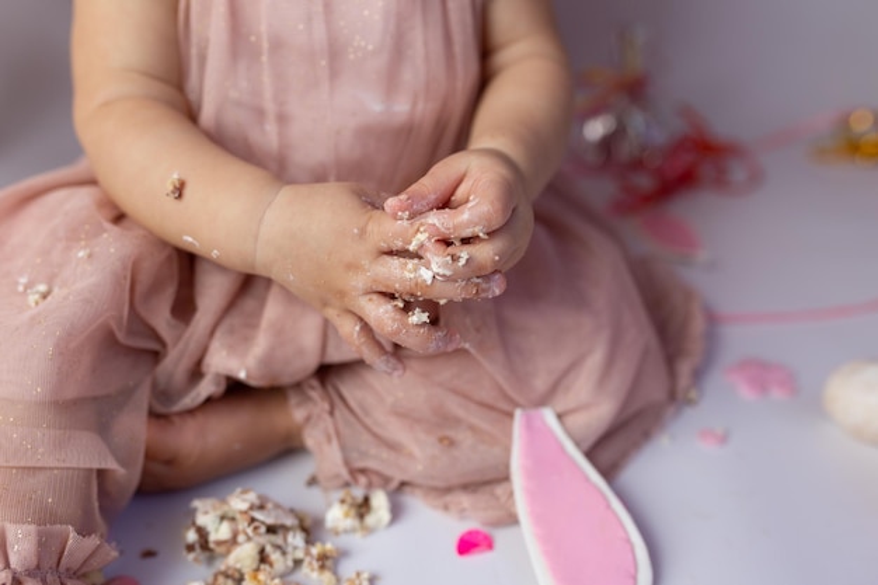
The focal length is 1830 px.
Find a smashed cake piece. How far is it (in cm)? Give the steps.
Pixel: (358, 512)
Endpoints: (324, 521), (389, 507)
Size in the image = √((389 - 324)² + (521 - 507)²) = 66 px
True size ≈ 2.7 cm
Distance = focal length × true size / size in the image = 1830 × 2.7 / 66 = 74.9 cm
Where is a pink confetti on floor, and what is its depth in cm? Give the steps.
Pixel: (762, 379)
Endpoints: (725, 372), (795, 387)
Size in the image = √((795 - 725)² + (387 - 372)²) = 72 px
True size ≈ 3.3 cm
Distance = focal length × true size / size in the image = 1830 × 3.3 / 72 = 83.9 cm
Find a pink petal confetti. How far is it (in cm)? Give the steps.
Pixel: (671, 234)
Endpoints: (637, 216), (704, 256)
Size in the image = √((704 - 637)² + (256 - 216)²) = 78 px
True size ≈ 4.1 cm
Distance = focal length × true size / size in the image = 1830 × 4.1 / 78 = 96.2 cm
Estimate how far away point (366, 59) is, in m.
0.762
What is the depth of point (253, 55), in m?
0.760
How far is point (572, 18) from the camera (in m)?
1.136
